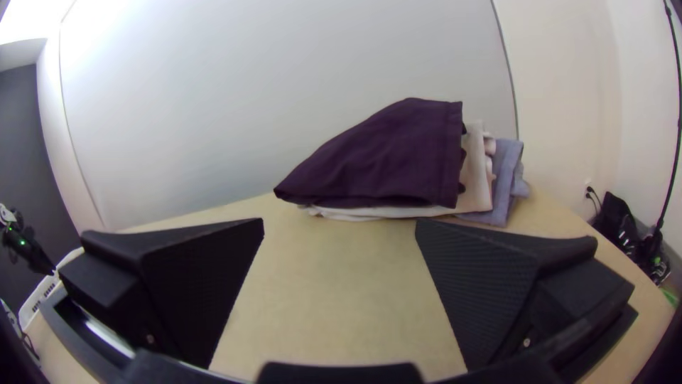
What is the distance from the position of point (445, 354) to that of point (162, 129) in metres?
0.892

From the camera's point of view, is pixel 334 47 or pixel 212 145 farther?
pixel 212 145

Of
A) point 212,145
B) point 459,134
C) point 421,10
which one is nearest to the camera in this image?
point 459,134

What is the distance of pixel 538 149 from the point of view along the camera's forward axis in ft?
2.070

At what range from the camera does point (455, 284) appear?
71 millimetres

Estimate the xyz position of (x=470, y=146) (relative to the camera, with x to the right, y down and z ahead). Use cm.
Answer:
(15.6, -2.0, 26.6)

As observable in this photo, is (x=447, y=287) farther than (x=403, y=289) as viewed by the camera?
No

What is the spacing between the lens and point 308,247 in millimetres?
324

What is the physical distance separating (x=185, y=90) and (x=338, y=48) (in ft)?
1.559

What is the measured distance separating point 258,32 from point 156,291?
67.8 cm

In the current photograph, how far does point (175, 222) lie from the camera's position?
552 mm

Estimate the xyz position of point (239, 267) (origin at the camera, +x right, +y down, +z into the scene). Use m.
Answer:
(-0.038, 0.039, 0.080)

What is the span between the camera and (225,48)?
1.898ft

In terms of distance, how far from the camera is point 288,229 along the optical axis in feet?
1.265

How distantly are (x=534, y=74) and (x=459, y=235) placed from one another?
85.8 centimetres

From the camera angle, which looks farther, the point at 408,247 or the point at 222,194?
the point at 222,194

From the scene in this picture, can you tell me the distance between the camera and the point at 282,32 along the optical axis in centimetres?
57.0

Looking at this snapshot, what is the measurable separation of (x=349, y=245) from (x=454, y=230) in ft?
0.808

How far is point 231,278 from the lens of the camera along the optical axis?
74 mm

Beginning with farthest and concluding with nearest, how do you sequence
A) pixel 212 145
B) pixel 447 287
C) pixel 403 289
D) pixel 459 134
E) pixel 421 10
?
1. pixel 212 145
2. pixel 421 10
3. pixel 459 134
4. pixel 403 289
5. pixel 447 287

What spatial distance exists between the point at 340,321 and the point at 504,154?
0.965ft

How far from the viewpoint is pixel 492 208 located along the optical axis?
242 millimetres

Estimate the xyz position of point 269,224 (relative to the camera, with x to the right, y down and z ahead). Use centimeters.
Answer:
(-13.0, 11.0, 41.8)
